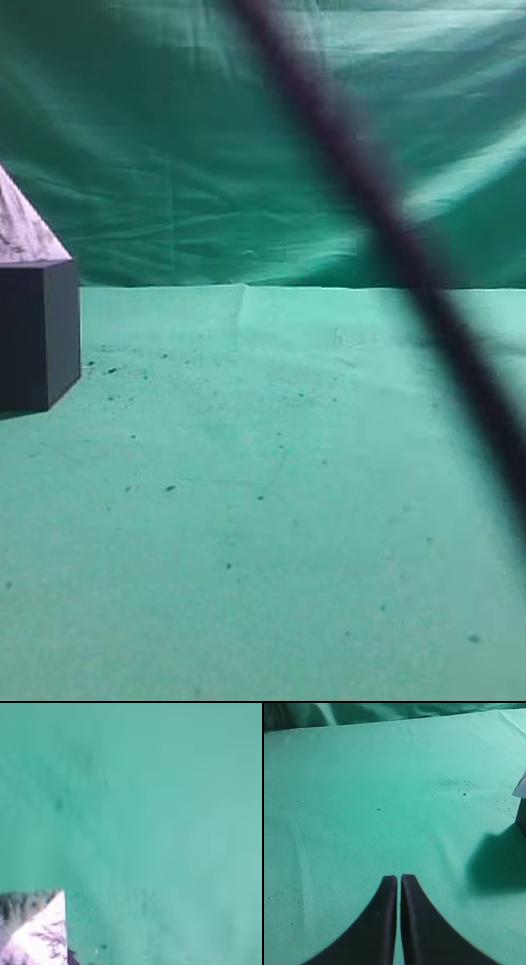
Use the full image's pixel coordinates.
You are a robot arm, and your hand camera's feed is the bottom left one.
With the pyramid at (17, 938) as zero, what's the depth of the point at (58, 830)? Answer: 122 millimetres
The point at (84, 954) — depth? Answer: 388 millimetres
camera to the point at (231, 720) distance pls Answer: 472 millimetres
